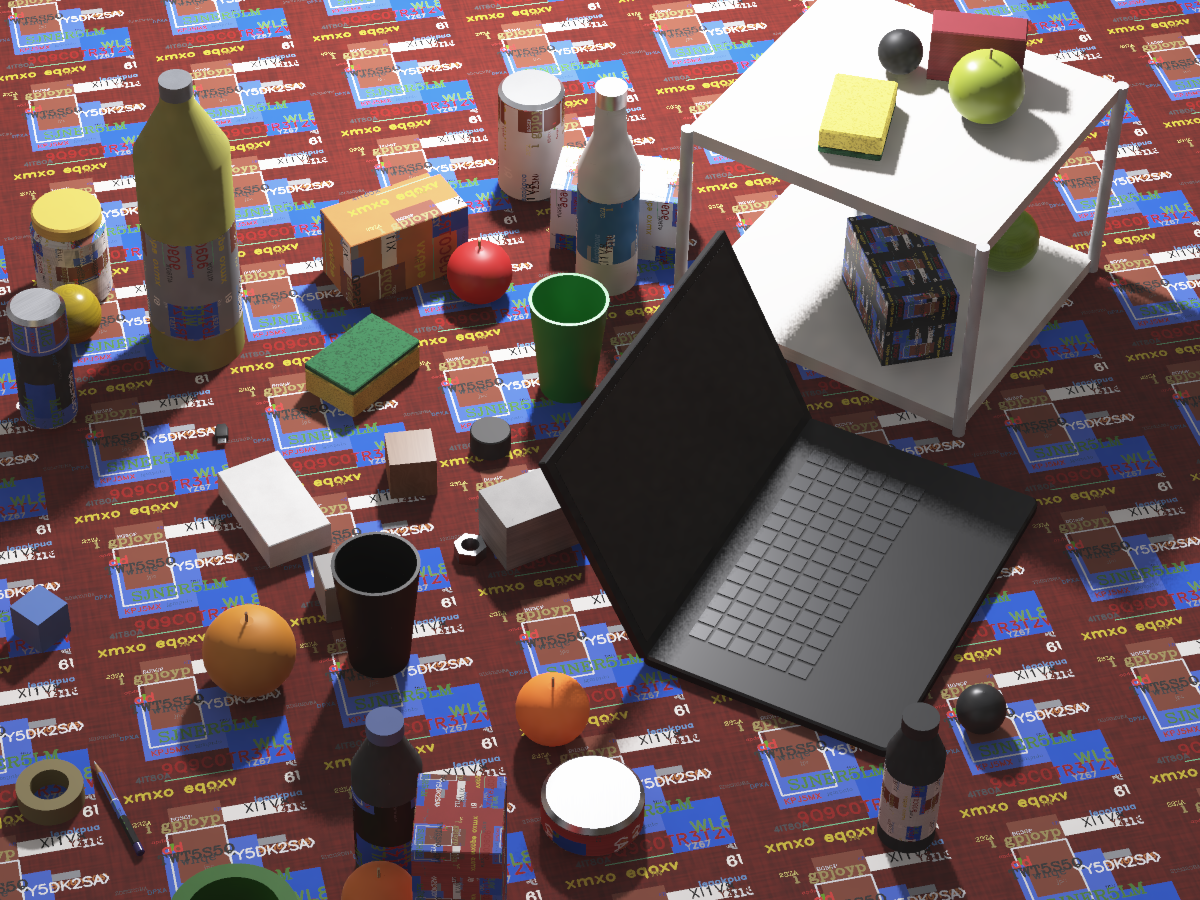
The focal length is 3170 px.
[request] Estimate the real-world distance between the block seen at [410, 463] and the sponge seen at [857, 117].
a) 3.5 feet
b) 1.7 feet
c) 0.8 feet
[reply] b
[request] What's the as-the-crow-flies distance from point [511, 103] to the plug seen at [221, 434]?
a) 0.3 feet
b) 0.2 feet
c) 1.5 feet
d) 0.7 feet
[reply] c
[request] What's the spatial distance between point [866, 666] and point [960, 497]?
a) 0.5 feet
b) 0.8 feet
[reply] b
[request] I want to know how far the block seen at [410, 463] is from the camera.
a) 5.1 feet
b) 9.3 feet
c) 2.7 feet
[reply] b
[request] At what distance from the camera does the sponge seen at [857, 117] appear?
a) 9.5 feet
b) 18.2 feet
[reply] a
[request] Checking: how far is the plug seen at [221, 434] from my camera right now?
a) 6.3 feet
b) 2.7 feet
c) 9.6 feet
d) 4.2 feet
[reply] c
